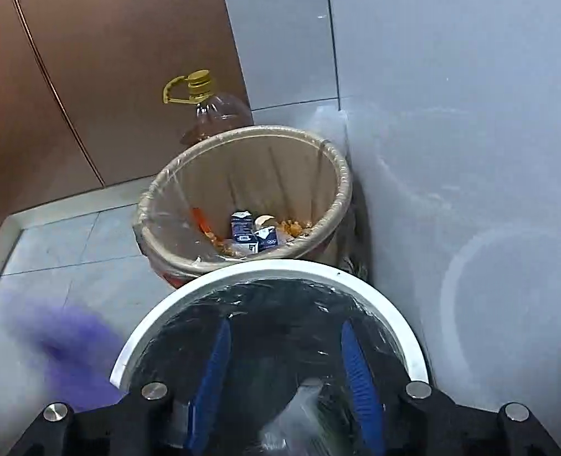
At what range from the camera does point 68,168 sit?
2.568ft

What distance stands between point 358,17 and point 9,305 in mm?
1053

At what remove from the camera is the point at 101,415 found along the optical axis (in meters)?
0.065

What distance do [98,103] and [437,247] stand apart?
74.9 centimetres

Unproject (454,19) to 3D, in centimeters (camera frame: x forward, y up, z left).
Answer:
(11.3, 9.1, -7.4)

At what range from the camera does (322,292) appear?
0.958 ft

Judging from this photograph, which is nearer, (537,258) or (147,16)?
(537,258)

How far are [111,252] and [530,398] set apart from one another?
2.890 ft

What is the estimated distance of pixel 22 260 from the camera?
0.852m

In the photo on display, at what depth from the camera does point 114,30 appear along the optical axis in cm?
54.4

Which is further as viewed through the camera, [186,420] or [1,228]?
[1,228]

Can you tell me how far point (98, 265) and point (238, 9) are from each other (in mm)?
672

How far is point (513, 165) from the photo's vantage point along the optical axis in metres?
0.101

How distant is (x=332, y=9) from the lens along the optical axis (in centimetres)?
39.0

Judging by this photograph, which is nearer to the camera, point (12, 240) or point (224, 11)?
point (224, 11)

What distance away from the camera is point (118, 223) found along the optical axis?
2.836 feet

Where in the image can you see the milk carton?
(303,425)

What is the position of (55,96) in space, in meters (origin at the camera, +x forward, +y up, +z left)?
(0.628, 0.311, 0.524)
